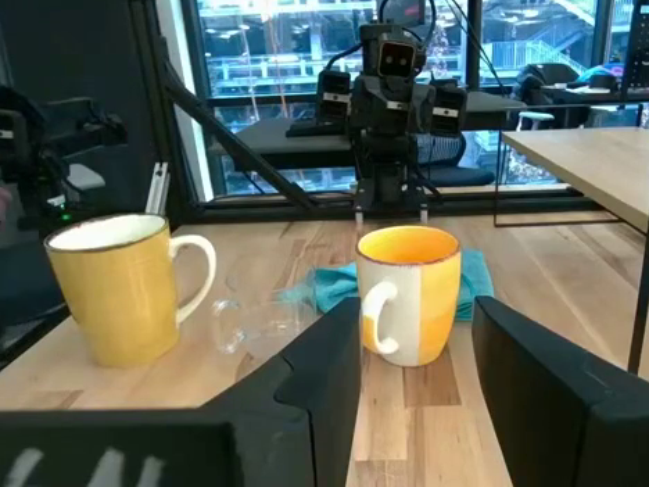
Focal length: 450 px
Left or right: which direction should I push the pale handle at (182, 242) to widen its gap from the photo's centre line?
left
If a finger tracing straight across the picture must touch the orange glazed mug at (401, 271) before the cream mug at (111, 251), does it start from the right or left?
right
After rotating the picture a whole turn, is the orange glazed mug at (401, 271) on the left or right of the cream mug at (111, 251)?
right
